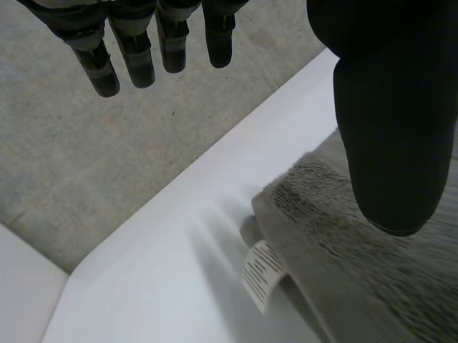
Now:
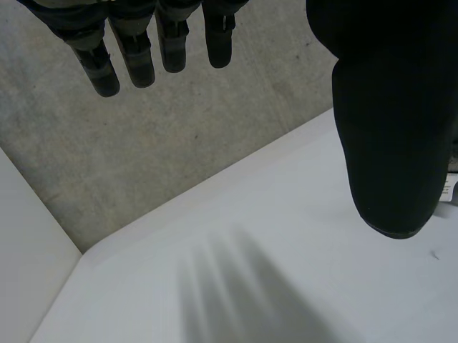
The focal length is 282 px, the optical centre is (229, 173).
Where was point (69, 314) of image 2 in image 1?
out of view
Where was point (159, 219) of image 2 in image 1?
[150, 217]
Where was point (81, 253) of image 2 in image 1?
[68, 273]
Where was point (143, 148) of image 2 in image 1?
[113, 138]
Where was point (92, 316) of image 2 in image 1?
out of view
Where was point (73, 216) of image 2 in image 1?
[48, 234]
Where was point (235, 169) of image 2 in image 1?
[226, 142]
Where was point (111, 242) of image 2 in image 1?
[100, 255]
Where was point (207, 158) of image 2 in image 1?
[192, 136]
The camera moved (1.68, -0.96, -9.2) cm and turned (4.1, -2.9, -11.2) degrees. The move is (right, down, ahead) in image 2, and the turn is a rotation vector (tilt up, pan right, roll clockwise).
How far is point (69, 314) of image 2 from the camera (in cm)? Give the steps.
In image 1: out of view, so can't triangulate
Depth by eye ~ 38.8 cm
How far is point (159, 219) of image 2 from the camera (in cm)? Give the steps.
In image 1: (150, 217)
Lens distortion: small
With the camera's turn undone = (150, 217) rotated by (-4.1, 2.9, 11.2) degrees = (155, 222)
Shift in x = 155 - 159 = -4 px, too small to triangulate
Depth by eye ~ 56.9 cm
